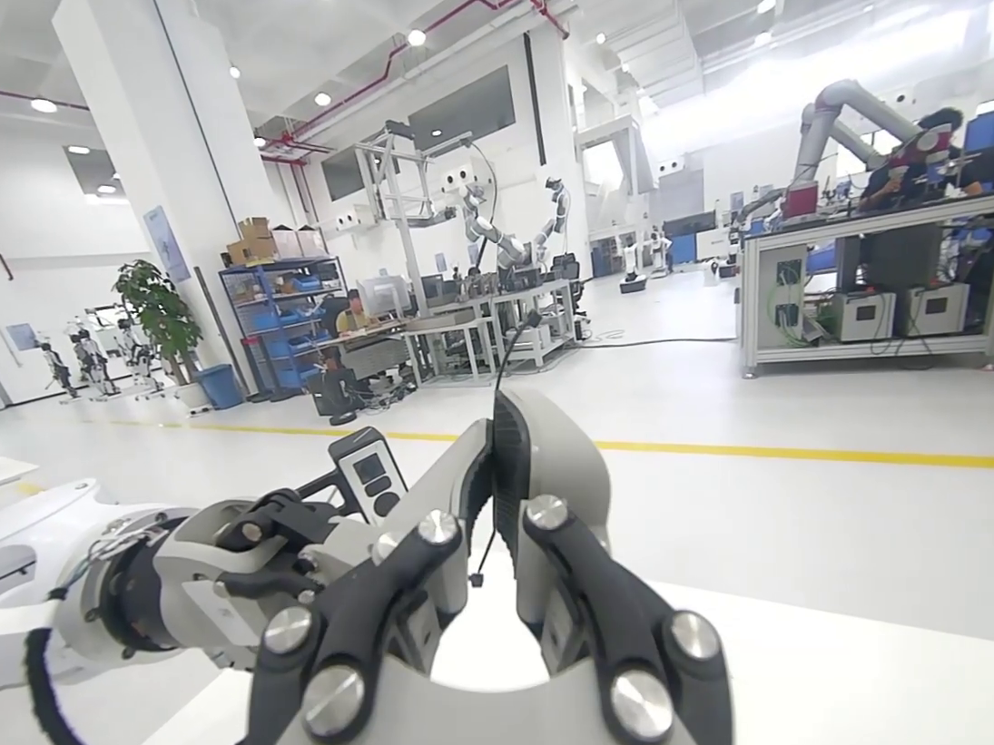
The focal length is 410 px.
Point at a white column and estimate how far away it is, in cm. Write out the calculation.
Pixel: (152, 68)
Opposite edges: (126, 192), (253, 139)
Apparent size = sqrt((253 - 126)^2 + (192 - 139)^2) = 138 px
Actual size: about 127.1 cm
Depth = focal length * actual size / apparent size = 410 * 127.1 / 138 = 377.6 cm
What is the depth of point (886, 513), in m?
1.439
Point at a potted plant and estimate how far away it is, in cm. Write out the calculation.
Pixel: (148, 295)
Opposite edges: (145, 333), (186, 305)
Apparent size = sqrt((186 - 145)^2 + (333 - 305)^2) = 50 px
Actual size: about 51.0 cm
Depth = focal length * actual size / apparent size = 410 * 51.0 / 50 = 418.2 cm
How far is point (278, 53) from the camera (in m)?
4.954
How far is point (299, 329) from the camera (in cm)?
441.8
